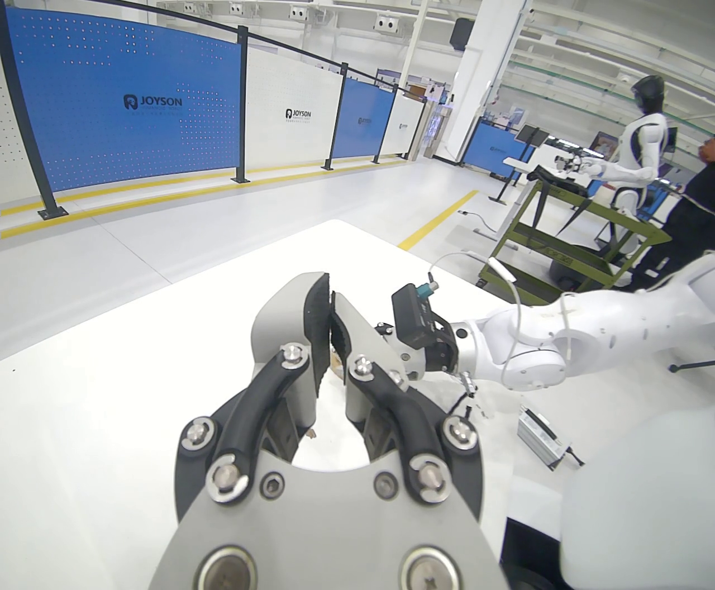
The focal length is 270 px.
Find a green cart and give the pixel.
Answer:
[576,251]

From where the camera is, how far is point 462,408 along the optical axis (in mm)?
403

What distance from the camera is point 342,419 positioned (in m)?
0.352

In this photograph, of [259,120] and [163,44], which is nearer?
[163,44]

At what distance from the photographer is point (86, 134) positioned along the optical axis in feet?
4.768

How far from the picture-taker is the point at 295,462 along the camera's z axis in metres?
0.299

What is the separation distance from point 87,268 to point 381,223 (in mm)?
2202

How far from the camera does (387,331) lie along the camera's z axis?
14.49 inches

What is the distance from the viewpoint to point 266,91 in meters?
2.304

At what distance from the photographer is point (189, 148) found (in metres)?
2.012

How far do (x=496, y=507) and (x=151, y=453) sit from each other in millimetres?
404

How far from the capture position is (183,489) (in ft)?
0.217

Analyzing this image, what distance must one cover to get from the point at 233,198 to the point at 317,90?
1.641m

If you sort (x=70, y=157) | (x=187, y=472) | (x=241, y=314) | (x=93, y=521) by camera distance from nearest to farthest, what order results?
(x=187, y=472), (x=93, y=521), (x=241, y=314), (x=70, y=157)

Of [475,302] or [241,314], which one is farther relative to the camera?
[475,302]

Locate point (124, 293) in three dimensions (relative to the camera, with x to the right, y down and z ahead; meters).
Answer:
(-0.988, -0.021, 1.196)

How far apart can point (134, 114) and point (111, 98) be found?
15.3 centimetres

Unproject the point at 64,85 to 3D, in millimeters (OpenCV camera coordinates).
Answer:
(-1474, -1148, 1247)
